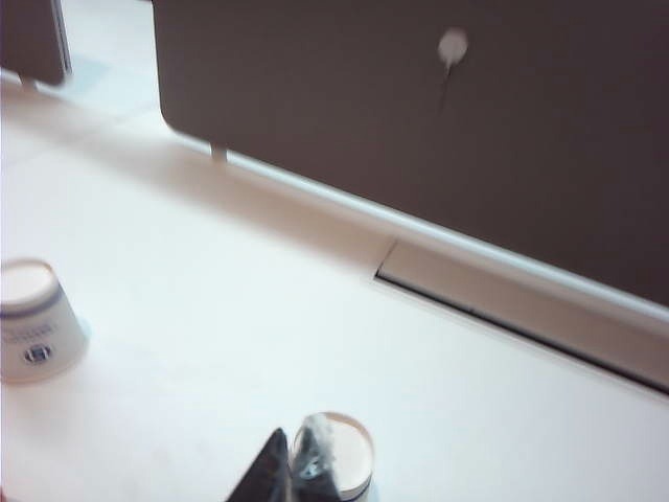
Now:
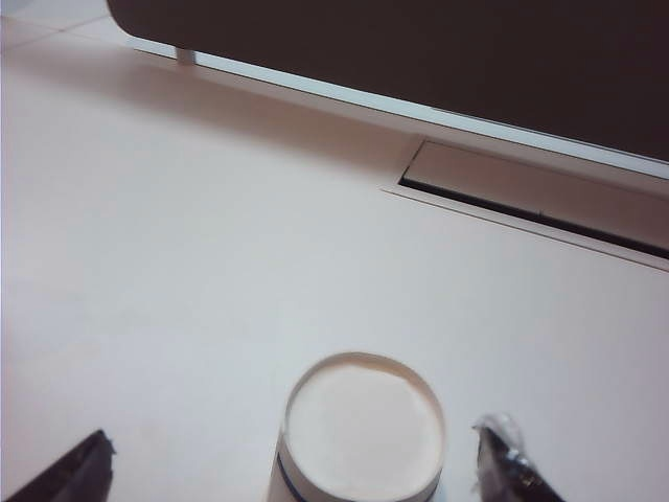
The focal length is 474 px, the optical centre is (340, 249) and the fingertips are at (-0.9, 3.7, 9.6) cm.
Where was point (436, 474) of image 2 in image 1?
[368, 476]
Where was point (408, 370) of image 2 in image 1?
[359, 424]
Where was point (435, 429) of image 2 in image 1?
[369, 455]
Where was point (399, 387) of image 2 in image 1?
[354, 433]
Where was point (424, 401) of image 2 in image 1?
[365, 440]
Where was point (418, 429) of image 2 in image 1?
[361, 454]
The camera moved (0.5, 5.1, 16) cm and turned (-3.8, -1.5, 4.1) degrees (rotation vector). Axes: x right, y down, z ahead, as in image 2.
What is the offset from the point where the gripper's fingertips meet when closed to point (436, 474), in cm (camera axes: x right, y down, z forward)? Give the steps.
Same point in image 1: (368, 476)
Lens distortion: small
With the camera's turn undone = (368, 476) rotated by (3.8, 1.5, -4.1) degrees = (394, 436)
Disparity in x = 394 − 436 = -42 px
Pixels from centre = 394 − 340 = 54 px
Depth = (focal length × move right − pixels from centre × move ahead) / disparity = (474 × 0.5 − 54 × 16) / (-42) = (237 − 864) / (-42) = -627 / (-42) = 14.9 cm
Right of the camera = (x − centre x) × depth / focal length = (436 − 340) × 14.9 / 474 = 3.0 cm
Down from the camera = (y − centre y) × depth / focal length = (474 − 249) × 14.9 / 474 = 7.1 cm
From the fingertips = (right, down, depth) − fingertips = (3.0, 7.1, 14.9) − (-0.9, 3.7, 9.6) = (3.9, 3.4, 5.3) cm
Between the fingers? no
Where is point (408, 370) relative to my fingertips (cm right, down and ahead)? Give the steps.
Same point in image 1: (359, 424)
Lens distortion: small
With the camera's turn undone = (359, 424) rotated by (3.8, 1.5, -4.1) degrees = (382, 387)
Disparity in x = 382 − 408 = -26 px
Pixels from centre = 382 − 340 = 42 px
Depth = (focal length × move right − pixels from centre × move ahead) / disparity = (474 × 0.5 − 42 × 16) / (-26) = (237 − 672) / (-26) = -435 / (-26) = 16.7 cm
Right of the camera = (x − centre x) × depth / focal length = (408 − 340) × 16.7 / 474 = 2.4 cm
Down from the camera = (y − centre y) × depth / focal length = (370 − 249) × 16.7 / 474 = 4.3 cm
From the fingertips = (right, down, depth) − fingertips = (2.4, 4.3, 16.7) − (-0.9, 3.7, 9.6) = (3.3, 0.6, 7.1) cm
Between the fingers? no
